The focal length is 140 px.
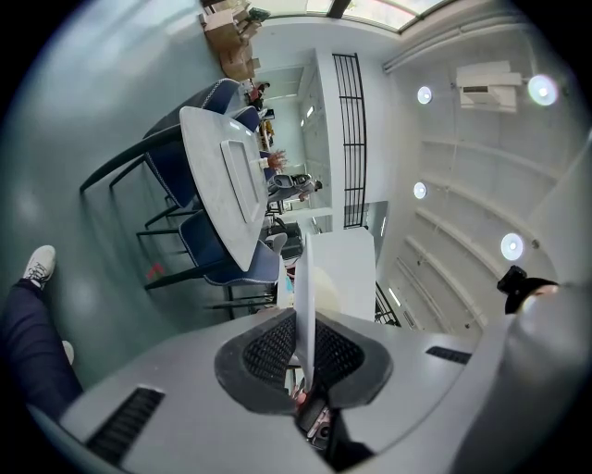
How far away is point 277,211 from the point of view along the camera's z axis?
3.55 metres

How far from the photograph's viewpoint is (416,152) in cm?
353.3

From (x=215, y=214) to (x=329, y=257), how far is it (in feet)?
12.23

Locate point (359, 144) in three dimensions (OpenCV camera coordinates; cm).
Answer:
(194.6, -299.1, 374.3)

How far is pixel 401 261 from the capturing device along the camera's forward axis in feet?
18.60

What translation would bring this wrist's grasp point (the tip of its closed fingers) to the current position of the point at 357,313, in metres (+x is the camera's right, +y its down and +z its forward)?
(1.259, 1.530, 2.538)

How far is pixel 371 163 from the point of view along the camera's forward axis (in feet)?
13.20

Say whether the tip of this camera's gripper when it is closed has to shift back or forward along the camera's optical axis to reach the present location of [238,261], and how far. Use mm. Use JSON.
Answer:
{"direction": "forward", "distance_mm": 402}

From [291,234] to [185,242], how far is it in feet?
11.27

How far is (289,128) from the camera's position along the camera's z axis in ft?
16.96

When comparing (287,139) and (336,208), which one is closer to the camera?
(336,208)

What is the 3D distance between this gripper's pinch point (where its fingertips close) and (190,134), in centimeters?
48.7

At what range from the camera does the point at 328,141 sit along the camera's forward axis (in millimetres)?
3708

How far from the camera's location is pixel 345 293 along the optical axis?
301.8 cm

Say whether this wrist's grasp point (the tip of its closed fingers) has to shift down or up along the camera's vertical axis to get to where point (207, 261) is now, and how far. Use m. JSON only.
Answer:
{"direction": "down", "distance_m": 0.070}

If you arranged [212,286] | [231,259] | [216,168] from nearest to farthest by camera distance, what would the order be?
[216,168] → [231,259] → [212,286]

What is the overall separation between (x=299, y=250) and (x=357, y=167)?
3.35 meters

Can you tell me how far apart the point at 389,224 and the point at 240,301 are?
6.01 metres

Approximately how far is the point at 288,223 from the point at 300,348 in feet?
14.29

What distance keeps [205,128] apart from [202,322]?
1.41 meters

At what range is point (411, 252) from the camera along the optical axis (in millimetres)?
5123

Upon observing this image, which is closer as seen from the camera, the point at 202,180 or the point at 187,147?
the point at 187,147

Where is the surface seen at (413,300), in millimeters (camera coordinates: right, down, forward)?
(4926, 2631, 4717)

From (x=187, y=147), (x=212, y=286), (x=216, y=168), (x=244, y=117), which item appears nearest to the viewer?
(x=187, y=147)

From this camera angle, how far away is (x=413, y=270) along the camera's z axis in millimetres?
5005

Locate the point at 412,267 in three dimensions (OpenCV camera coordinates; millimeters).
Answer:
(4992, 1227, 5078)
